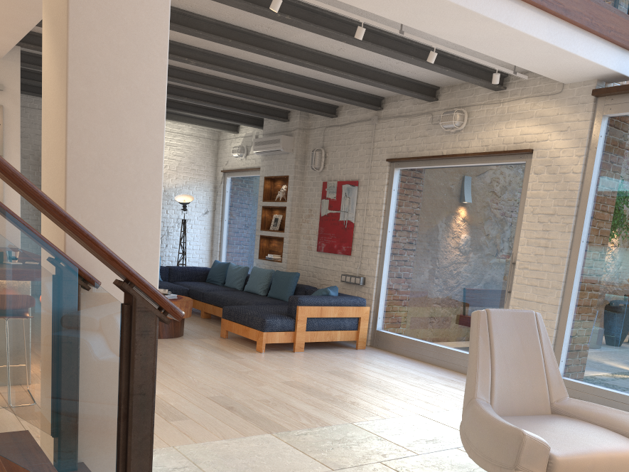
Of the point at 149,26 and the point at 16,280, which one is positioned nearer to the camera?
the point at 16,280

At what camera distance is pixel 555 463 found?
281 cm

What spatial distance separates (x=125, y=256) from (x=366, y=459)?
190 centimetres

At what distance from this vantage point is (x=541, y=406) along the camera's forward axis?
3575 millimetres

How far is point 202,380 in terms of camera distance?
207 inches

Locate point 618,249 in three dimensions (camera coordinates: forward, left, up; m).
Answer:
(5.51, -2.63, -0.13)

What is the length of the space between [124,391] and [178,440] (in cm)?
191

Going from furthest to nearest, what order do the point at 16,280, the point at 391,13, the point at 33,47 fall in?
the point at 33,47, the point at 391,13, the point at 16,280

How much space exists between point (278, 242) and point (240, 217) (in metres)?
1.45

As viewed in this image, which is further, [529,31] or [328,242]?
[328,242]

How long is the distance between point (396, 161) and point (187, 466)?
519 centimetres

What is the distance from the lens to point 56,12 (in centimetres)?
291

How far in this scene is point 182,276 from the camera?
10082 mm

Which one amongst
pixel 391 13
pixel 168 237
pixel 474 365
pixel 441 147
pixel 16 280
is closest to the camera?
pixel 16 280

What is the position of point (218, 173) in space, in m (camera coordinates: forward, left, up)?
(11.45, 1.72, 1.08)

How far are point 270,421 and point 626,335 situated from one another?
3.22m

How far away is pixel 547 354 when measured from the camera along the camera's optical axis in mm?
3685

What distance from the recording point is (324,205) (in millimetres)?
8771

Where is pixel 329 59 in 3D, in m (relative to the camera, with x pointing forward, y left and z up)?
(6.44, -0.14, 1.67)

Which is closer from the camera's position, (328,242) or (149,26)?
(149,26)

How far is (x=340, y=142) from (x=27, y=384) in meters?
7.16

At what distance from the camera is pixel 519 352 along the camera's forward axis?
11.9ft

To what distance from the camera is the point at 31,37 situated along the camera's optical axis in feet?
21.4
